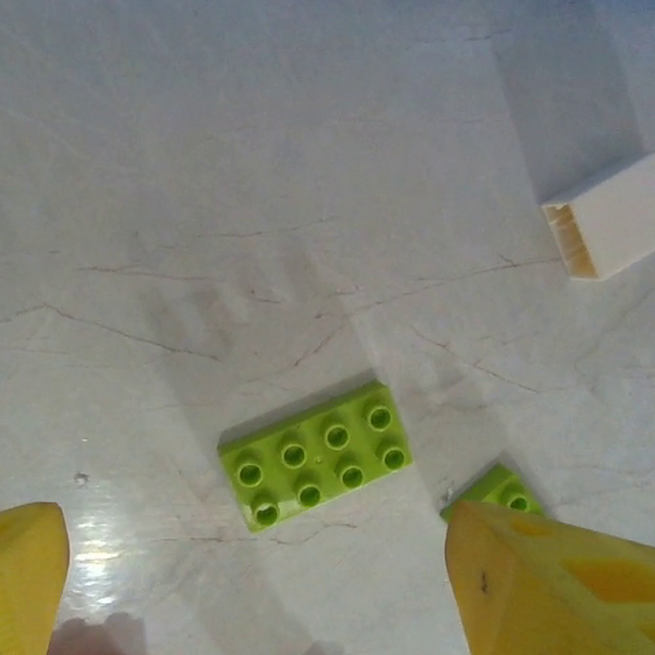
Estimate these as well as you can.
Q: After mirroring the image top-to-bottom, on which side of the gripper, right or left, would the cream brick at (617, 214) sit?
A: right
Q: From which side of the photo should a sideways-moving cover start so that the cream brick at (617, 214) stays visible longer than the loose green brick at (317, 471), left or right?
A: left
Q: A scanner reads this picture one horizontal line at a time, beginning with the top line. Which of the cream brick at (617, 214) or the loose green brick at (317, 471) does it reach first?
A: the cream brick
